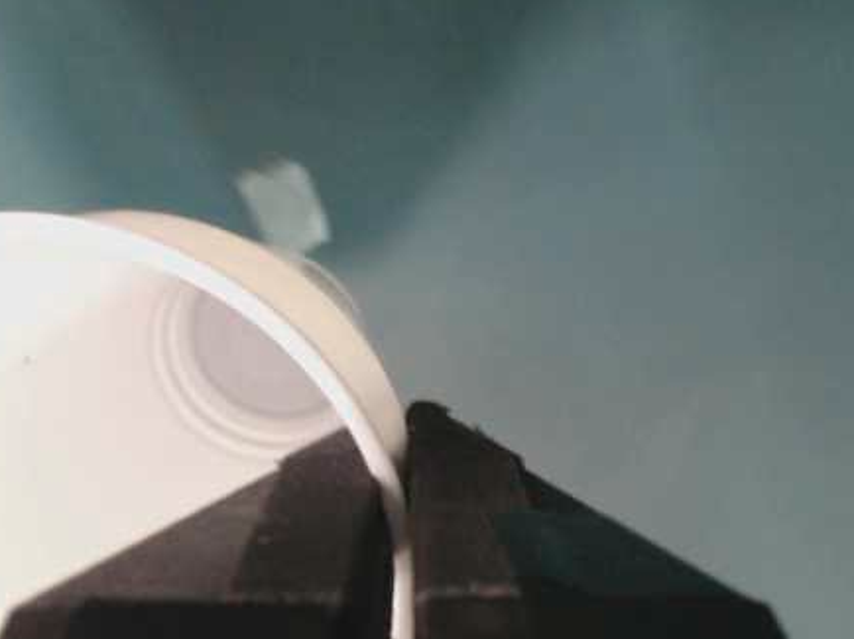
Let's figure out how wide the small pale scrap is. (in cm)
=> Best guess: 1.3 cm.
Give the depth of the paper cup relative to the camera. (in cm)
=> I'd say 15.1 cm.
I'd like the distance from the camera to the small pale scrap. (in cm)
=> 22.9 cm or so.
